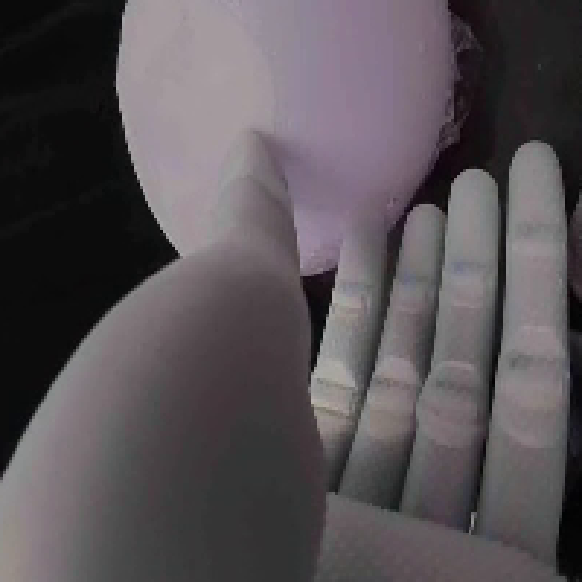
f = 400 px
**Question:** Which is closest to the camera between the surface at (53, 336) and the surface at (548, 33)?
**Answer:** the surface at (548, 33)

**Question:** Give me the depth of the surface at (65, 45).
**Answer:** 92.3 centimetres

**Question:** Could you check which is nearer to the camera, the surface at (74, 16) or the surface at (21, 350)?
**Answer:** the surface at (21, 350)

